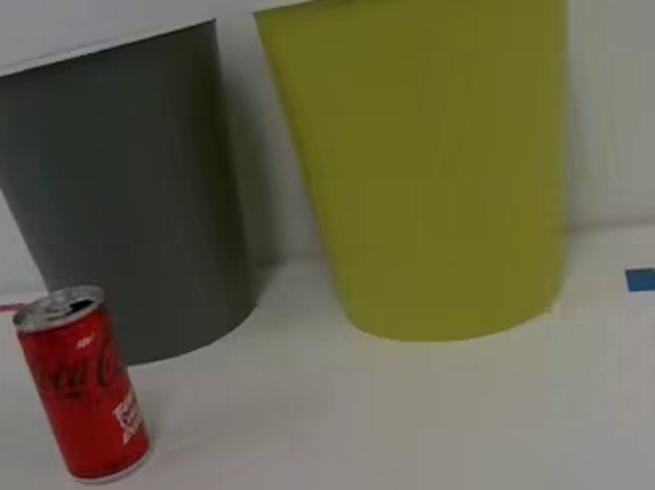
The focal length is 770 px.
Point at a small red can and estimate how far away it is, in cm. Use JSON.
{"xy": [71, 353], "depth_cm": 41.4}
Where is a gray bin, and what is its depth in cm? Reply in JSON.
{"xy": [134, 174], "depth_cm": 52.1}
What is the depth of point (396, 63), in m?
0.429
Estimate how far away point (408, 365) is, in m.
0.496
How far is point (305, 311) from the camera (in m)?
0.609
